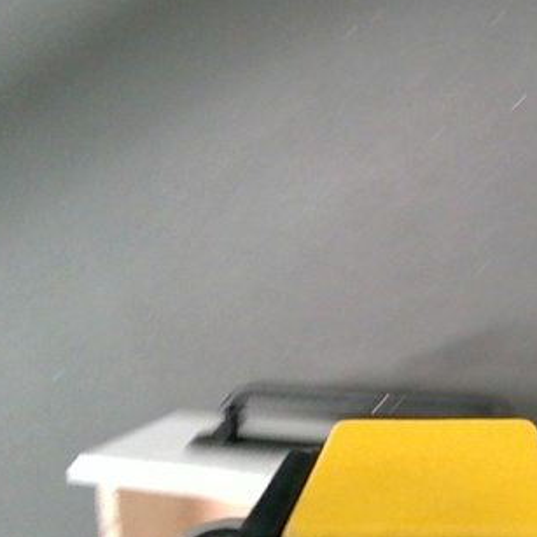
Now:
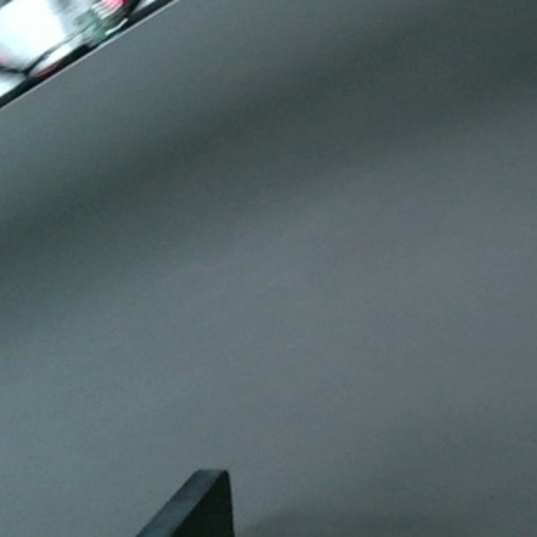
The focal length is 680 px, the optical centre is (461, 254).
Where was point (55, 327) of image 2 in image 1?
[213, 102]
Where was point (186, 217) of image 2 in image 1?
out of view
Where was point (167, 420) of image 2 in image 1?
[353, 209]
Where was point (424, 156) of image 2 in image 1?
out of view
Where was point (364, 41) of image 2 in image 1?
out of view
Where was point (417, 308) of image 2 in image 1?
out of view
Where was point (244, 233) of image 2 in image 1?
out of view
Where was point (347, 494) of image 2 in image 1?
out of view
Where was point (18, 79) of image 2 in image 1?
out of view
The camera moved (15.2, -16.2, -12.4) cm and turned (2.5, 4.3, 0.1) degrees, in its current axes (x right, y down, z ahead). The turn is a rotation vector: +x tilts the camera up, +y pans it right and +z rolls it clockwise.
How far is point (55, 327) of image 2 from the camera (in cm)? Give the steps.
In image 1: (213, 102)
Lens distortion: small
Corrected for the turn = (213, 102) rotated by (-2.5, -4.3, -0.1) degrees = (156, 129)
Disparity in y = 129 - 327 = -198 px
Pixels from centre = 129 - 254 = -125 px
Depth = (focal length × move down - pixels from centre × move ahead) / disparity = (680 × (-16.2) - (-125) × (-12.4)) / (-198) = (-11016 - 1550) / (-198) = -12566 / (-198) = 63.5 cm
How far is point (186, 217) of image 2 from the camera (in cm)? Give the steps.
In image 1: out of view, so can't triangulate
Depth ≈ 58.4 cm
